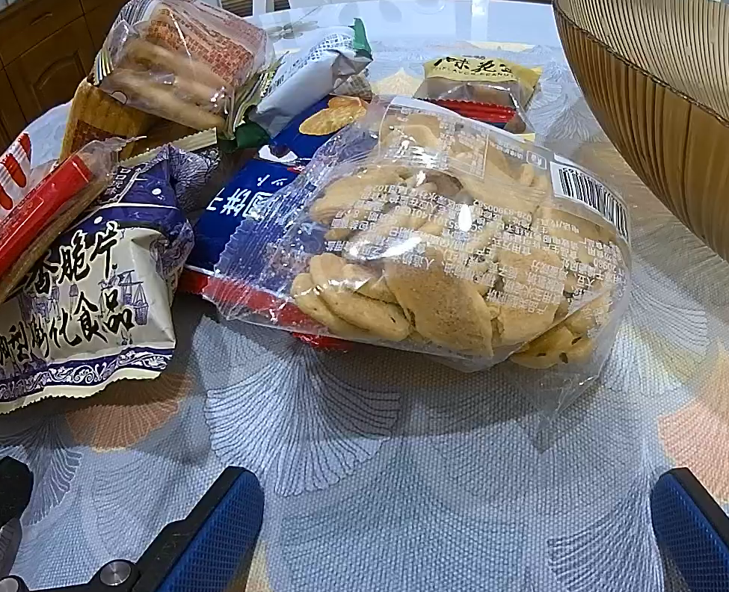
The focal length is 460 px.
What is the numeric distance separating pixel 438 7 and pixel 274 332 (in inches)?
15.16

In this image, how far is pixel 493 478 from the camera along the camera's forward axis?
188 millimetres

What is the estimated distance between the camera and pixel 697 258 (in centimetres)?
24.2

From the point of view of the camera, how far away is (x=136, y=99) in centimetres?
27.8

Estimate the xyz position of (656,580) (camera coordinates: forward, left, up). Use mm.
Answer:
(141, -122, -124)

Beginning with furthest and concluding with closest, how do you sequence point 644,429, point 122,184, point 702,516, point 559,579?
point 122,184 > point 644,429 > point 559,579 > point 702,516

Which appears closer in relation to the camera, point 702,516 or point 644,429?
point 702,516

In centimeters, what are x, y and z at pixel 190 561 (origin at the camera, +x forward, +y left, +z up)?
(7.4, 3.6, -4.9)

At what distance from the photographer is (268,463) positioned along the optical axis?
0.209 meters

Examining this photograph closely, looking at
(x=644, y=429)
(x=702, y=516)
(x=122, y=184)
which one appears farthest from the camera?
(x=122, y=184)

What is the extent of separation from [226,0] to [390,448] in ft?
6.276

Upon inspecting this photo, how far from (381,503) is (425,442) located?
0.035 metres

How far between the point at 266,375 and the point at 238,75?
210mm

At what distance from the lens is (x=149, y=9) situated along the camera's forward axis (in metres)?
0.247

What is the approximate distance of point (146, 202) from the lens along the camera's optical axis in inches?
9.17

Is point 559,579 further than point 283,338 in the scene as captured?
No

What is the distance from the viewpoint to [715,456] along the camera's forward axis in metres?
0.169

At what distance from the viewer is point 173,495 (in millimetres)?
203

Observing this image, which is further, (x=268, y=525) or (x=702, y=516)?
(x=268, y=525)

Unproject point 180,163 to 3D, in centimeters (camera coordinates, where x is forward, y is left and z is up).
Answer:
(28.0, 12.4, 8.8)

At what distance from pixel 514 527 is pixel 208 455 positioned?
15.1cm

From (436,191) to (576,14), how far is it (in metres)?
0.132

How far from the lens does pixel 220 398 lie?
235 mm
